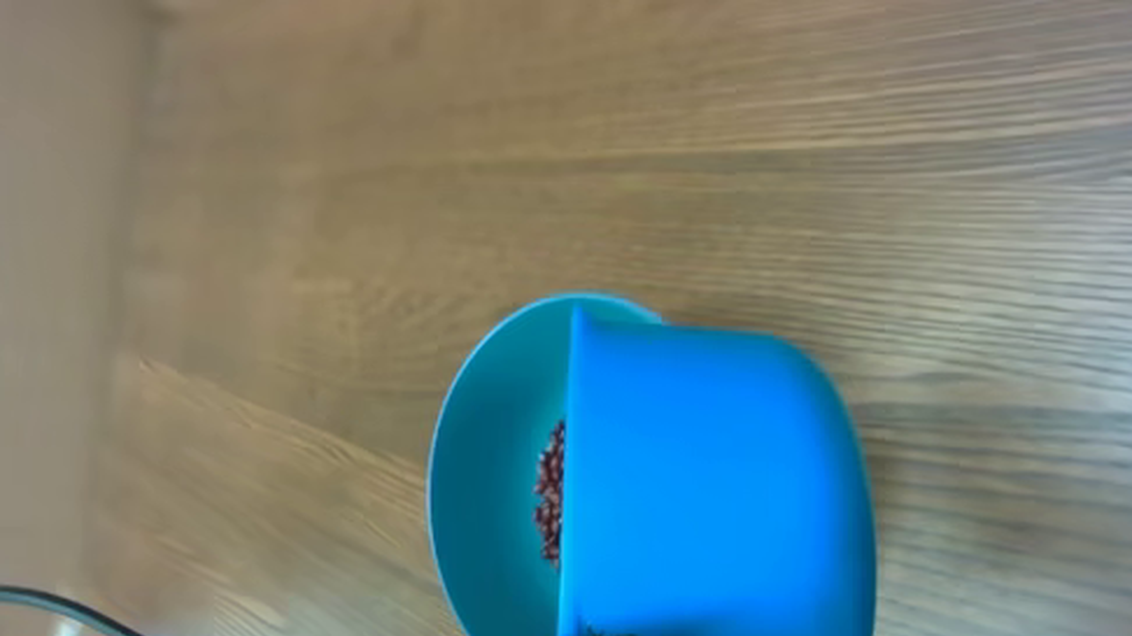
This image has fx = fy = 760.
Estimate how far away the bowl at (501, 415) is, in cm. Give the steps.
Physical span ≈ 15.6 cm
Edge pixels: (464, 627), (572, 295)
Span in pixels = √((572 − 464)² + (627 − 295)²) = 349 px
Distance from the camera = focal length × physical span / span in pixels = 760 × 15.6 / 349 = 34.0 cm
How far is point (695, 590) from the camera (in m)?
0.10
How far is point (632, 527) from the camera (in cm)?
10.2
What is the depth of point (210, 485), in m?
0.71
